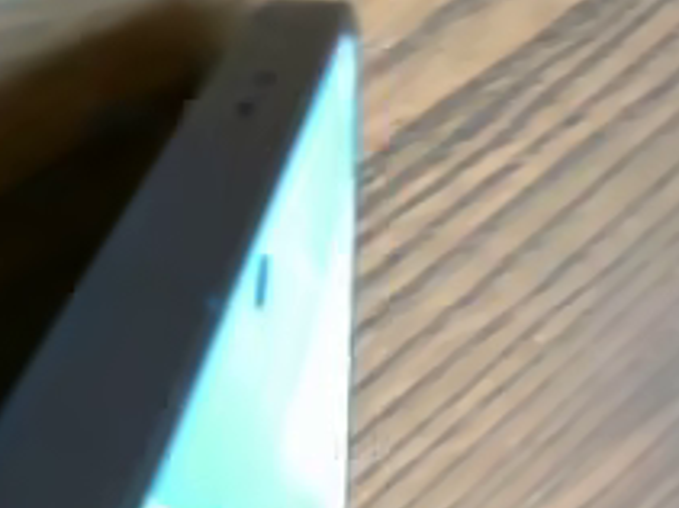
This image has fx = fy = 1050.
What depth does the camera see the phone at column 185, row 490 at? Use a full sentence.
In this image, the depth of the phone at column 185, row 490 is roughly 62 mm.
What depth does the camera see the spot at pixel column 429, row 184 at? Use a full sentence.
In this image, the depth of the spot at pixel column 429, row 184 is roughly 128 mm.
What depth does the camera see the spot at pixel column 117, row 104 at? Use a full sentence.
In this image, the depth of the spot at pixel column 117, row 104 is roughly 88 mm.
